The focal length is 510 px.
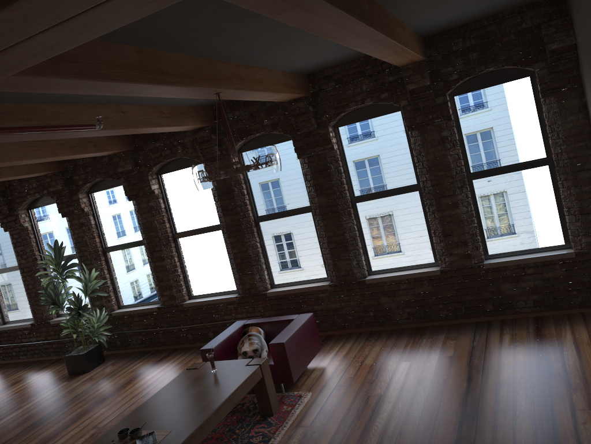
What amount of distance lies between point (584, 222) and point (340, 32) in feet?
12.4

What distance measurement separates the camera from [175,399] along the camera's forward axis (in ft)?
15.1

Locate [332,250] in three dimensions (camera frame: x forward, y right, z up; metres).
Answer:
(6.71, 0.49, -0.68)

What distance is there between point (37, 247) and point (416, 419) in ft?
24.2

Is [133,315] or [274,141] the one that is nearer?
[274,141]

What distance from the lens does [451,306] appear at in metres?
6.22

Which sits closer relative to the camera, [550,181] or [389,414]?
[389,414]

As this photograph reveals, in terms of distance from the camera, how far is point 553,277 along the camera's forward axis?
5727mm

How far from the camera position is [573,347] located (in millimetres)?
4913

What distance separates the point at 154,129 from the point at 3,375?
231 inches

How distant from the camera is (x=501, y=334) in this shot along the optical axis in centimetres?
560

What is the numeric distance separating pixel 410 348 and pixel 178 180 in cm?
413

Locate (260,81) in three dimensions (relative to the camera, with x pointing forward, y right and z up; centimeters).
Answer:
(519, -35, 119)

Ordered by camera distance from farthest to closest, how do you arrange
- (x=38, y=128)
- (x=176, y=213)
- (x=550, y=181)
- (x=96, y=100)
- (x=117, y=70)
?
(x=176, y=213) → (x=550, y=181) → (x=96, y=100) → (x=38, y=128) → (x=117, y=70)

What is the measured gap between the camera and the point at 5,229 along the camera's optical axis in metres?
9.11

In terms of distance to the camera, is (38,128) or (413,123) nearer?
(38,128)

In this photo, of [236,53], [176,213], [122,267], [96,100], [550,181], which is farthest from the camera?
[122,267]

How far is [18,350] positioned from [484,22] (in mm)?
9434

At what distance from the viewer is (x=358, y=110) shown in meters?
6.45

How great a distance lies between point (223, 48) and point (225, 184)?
1103 mm

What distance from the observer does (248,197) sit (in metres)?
7.24

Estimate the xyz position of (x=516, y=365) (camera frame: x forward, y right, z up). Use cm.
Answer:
(483, 209, -158)

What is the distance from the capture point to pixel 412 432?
4.17 meters
